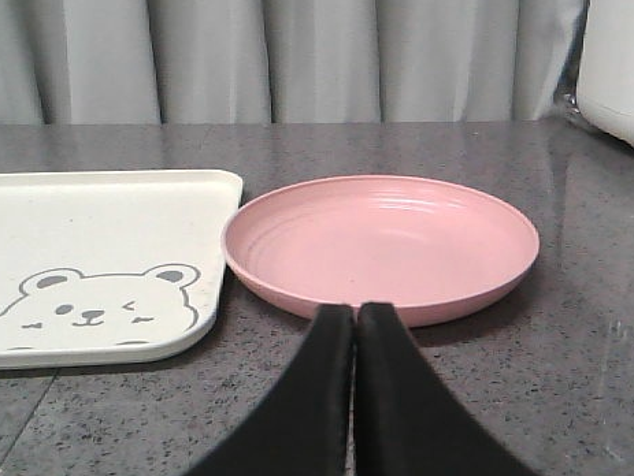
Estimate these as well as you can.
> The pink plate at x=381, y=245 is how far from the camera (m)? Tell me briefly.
The pink plate at x=381, y=245 has a depth from the camera of 0.461 m.
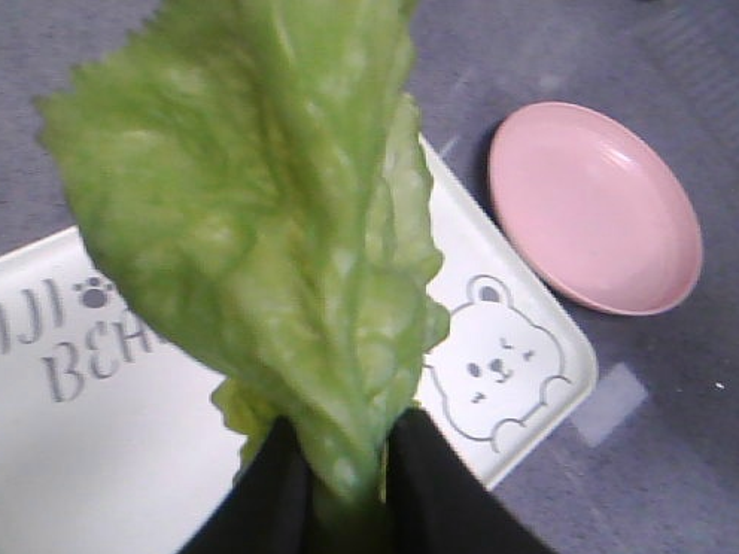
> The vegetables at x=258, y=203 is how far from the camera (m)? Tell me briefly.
The vegetables at x=258, y=203 has a depth from the camera of 0.107 m.
